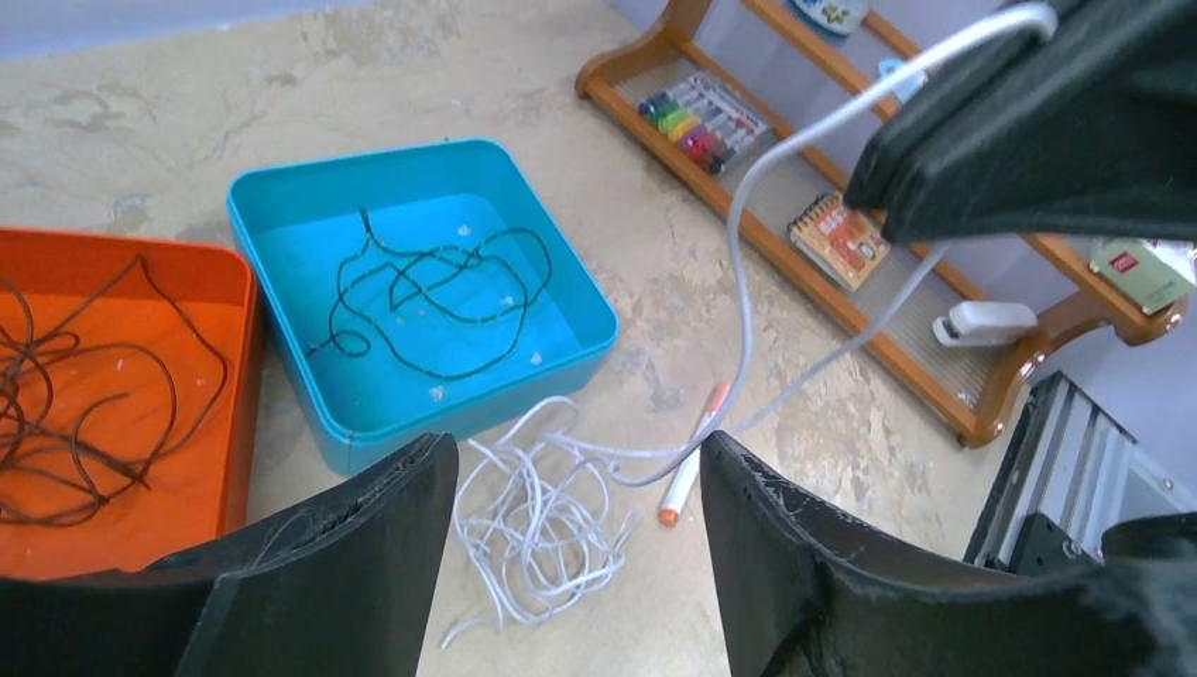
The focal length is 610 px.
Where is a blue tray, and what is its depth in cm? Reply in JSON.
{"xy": [442, 193], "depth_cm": 46.2}
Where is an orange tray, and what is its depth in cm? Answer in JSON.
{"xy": [168, 515], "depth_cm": 29.6}
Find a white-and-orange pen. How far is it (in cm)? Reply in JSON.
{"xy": [675, 497], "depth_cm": 39.8}
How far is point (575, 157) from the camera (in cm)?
54.9
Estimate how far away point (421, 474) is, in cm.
11.7
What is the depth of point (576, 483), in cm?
38.5
